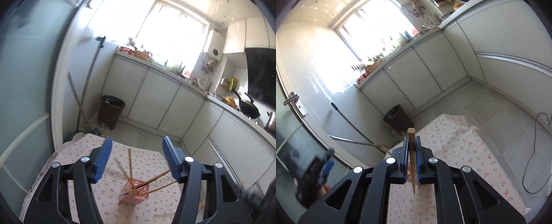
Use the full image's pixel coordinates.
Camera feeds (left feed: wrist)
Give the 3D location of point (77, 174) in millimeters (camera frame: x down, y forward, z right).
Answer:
(43, 56, -42)

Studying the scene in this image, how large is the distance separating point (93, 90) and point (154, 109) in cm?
70.9

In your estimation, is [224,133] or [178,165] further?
[224,133]

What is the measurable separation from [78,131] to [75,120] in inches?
4.51

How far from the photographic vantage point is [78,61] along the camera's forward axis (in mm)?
489

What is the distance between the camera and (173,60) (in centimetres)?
128.1

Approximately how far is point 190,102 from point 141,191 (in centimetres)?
115.8

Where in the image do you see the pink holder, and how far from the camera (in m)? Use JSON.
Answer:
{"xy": [134, 193], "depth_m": 0.263}

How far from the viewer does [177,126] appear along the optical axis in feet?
4.339

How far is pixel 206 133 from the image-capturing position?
94.4cm

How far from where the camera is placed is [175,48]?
1462 mm

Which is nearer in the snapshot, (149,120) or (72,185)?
(72,185)

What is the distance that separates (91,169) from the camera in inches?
2.75

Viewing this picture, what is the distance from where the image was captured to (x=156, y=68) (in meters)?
1.064

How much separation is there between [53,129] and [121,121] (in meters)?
1.034

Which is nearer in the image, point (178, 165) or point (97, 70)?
point (178, 165)

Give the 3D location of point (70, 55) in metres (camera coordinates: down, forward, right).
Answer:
(-0.190, 0.263, -0.224)

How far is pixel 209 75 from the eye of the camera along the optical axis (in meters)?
1.499
